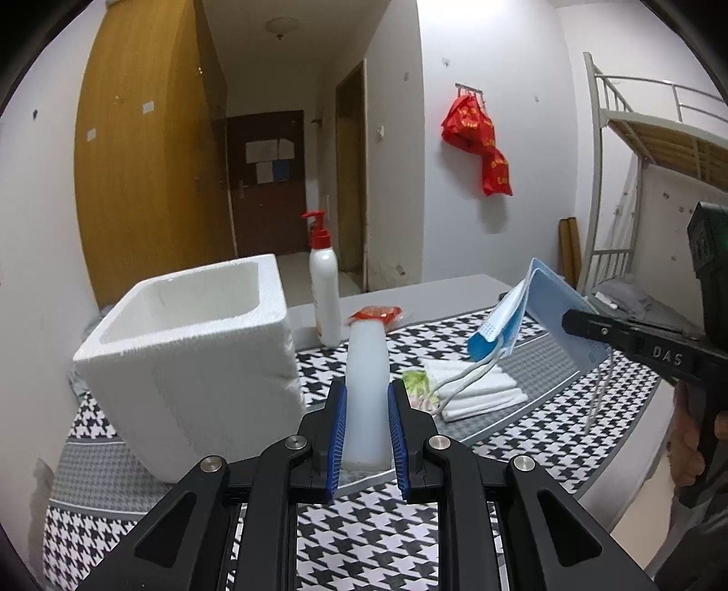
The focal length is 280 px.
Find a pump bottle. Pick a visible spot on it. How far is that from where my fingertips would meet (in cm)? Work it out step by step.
Where the fingertips would meet: pixel (365, 389), depth: about 13.1 cm
Pump bottle: pixel (326, 296), depth: about 38.2 cm
Forward = object depth - fingertip depth = 38.2 - 13.1 = 25.1 cm
Right of the fingertips: about -5.5 cm
Down from the fingertips: about -6.3 cm
Straight-line distance = sqrt(forward^2 + right^2 + down^2) = sqrt(25.1^2 + (-5.5)^2 + (-6.3)^2) = 26.5 cm
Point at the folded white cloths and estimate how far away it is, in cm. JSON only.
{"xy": [473, 396], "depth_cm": 30.4}
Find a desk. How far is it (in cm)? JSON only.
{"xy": [537, 437], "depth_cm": 24.8}
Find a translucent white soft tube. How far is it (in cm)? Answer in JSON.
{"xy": [366, 378], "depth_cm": 13.1}
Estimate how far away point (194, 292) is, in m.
0.276
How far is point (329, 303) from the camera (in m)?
0.387
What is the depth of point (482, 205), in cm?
145.4
